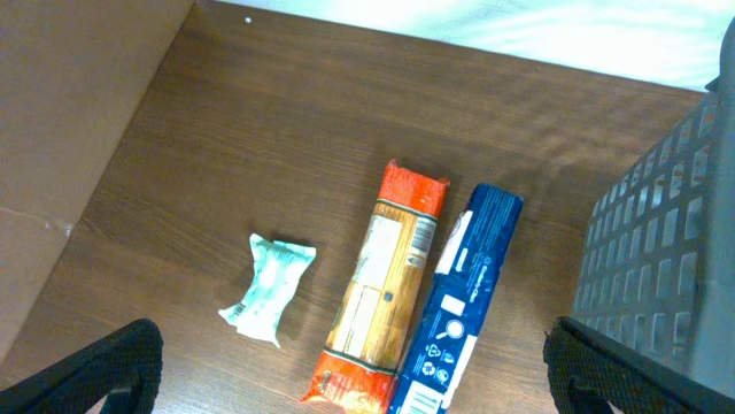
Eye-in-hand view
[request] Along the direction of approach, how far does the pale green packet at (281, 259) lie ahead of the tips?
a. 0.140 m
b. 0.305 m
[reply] b
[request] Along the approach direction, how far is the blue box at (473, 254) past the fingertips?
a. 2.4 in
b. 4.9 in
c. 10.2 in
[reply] c
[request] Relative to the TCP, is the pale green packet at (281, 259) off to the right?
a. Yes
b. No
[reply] b
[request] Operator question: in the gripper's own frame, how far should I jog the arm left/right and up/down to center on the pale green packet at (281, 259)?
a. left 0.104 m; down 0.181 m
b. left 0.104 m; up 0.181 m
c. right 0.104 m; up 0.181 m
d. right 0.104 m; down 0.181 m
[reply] a
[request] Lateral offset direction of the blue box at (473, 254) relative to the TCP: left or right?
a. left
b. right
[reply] b
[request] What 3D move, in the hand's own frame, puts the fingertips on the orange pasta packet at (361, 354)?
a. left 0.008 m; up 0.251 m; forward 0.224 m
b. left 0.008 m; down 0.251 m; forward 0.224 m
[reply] b
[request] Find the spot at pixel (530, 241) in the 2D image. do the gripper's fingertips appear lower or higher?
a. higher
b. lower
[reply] b
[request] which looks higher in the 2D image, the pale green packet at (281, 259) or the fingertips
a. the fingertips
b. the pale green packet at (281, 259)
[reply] b
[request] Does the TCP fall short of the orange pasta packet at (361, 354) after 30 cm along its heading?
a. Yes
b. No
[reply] b
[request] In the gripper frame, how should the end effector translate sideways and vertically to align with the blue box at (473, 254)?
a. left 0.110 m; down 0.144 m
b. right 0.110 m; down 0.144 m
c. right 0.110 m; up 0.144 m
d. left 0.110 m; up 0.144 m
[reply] b
